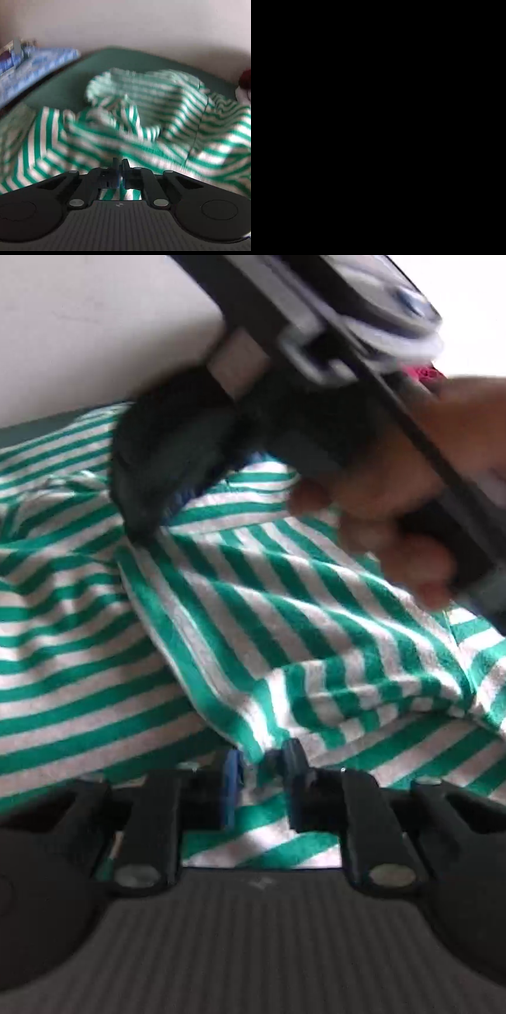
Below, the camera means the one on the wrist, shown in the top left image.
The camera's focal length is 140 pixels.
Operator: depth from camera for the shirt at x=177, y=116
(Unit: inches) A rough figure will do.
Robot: Close to 8 in.
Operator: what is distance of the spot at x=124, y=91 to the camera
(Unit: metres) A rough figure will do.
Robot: 0.25 m.
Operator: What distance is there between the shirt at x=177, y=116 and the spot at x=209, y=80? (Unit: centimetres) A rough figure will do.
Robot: About 23 cm apart.
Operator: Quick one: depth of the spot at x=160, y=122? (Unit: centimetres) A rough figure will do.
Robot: Maybe 22 cm.
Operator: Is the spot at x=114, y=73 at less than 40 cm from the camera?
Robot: yes
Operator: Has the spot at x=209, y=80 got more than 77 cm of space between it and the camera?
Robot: no
